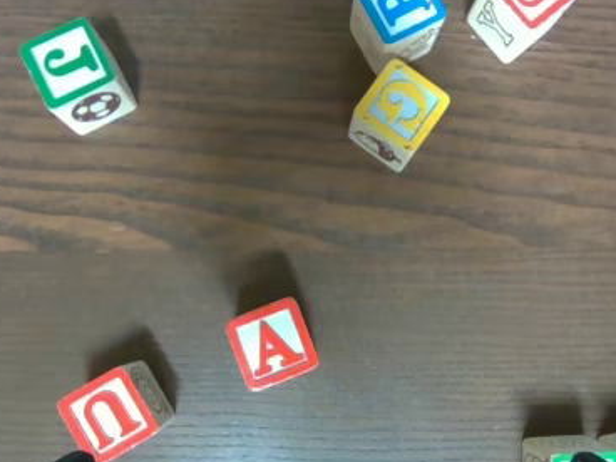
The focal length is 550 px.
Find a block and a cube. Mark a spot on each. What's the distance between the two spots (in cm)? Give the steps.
Block: at (72, 66), depth ≈ 21.6 cm
Cube: at (402, 106), depth ≈ 22.2 cm
Difference in the image plane ≈ 13.4 cm
Depth difference = 22.2 - 21.6 = 0.6 cm
Straight-line distance = sqrt(difference in the image plane^2 + depth difference^2) = sqrt(13.4^2 + 0.6^2) = 13.4 cm
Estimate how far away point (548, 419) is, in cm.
25.0
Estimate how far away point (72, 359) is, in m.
0.242
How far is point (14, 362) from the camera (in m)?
0.240
